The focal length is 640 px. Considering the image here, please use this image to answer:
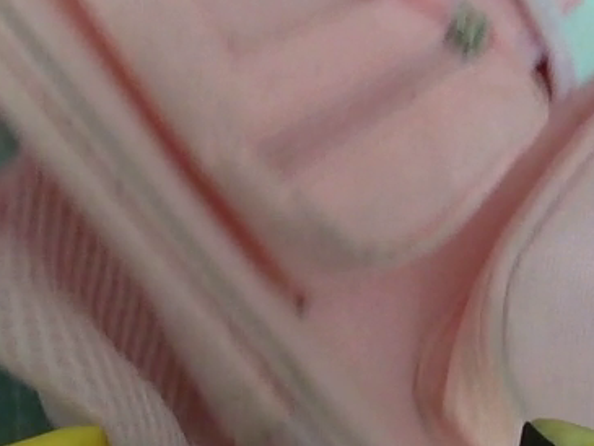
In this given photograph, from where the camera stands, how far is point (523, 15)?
20.1 cm

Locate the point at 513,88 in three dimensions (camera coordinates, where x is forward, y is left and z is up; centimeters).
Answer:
(17.8, -6.1, 3.8)

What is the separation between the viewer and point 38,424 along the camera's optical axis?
18.0 cm

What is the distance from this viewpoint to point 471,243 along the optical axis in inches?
6.76

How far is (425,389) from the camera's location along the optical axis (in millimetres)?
154

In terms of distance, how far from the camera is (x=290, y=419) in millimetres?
124

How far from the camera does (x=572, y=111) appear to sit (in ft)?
0.673

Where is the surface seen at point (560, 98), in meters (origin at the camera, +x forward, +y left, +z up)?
(0.202, -0.085, 0.040)

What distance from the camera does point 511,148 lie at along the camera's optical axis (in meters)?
0.170

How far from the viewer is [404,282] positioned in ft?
0.524

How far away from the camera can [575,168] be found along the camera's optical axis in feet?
0.613
